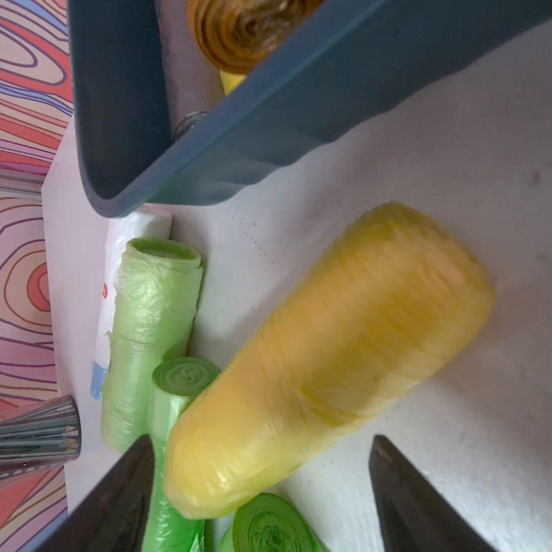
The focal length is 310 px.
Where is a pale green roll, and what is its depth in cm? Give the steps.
Pixel: (161, 269)
Edges: (110, 340), (185, 353)
Size in pixels = √((185 - 110)² + (353 - 340)²) = 76 px
Actual size ≈ 4.9 cm
Distance from the camera = focal length · actual size / size in pixels = 310 · 4.9 / 76 = 20.0 cm
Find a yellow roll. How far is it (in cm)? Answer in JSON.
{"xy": [388, 307], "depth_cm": 8.6}
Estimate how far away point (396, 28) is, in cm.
6.5
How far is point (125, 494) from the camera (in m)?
0.073
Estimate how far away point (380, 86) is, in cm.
9.3
